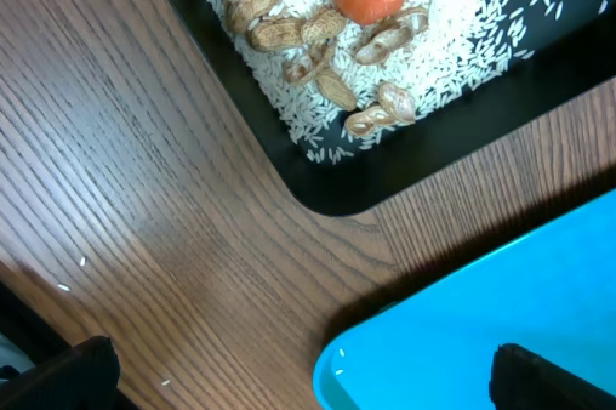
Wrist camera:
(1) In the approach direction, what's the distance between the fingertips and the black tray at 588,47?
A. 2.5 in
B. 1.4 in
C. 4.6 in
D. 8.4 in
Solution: C. 4.6 in
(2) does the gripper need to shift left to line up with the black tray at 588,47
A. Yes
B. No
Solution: B. No
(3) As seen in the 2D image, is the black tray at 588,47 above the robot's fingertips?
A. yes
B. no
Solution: A. yes
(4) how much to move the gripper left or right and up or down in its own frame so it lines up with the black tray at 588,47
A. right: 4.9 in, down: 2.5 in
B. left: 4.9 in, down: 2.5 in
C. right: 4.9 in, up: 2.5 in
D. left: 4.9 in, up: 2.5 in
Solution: C. right: 4.9 in, up: 2.5 in
